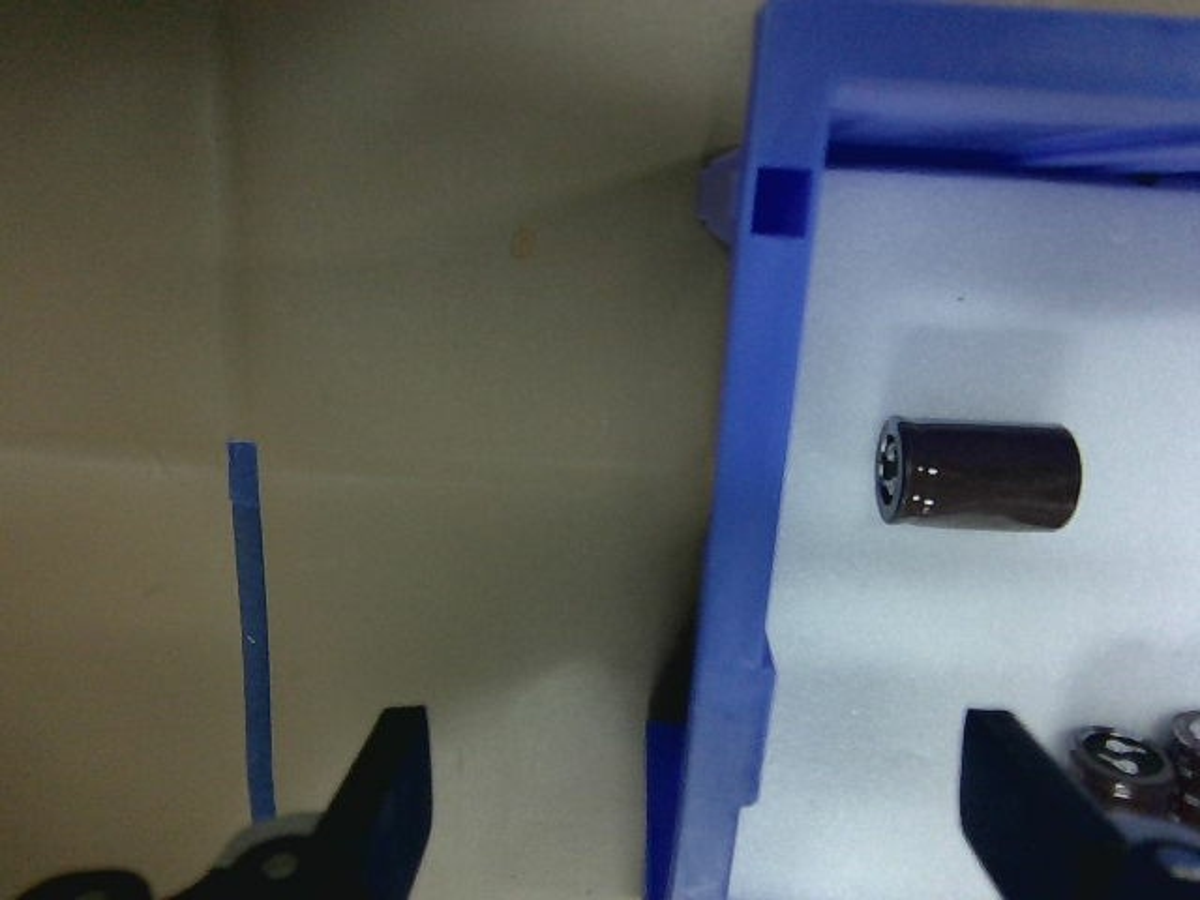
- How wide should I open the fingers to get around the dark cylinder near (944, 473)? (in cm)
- Something like 2.8 centimeters.
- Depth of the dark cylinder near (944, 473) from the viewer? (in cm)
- Around 22.9 centimeters.
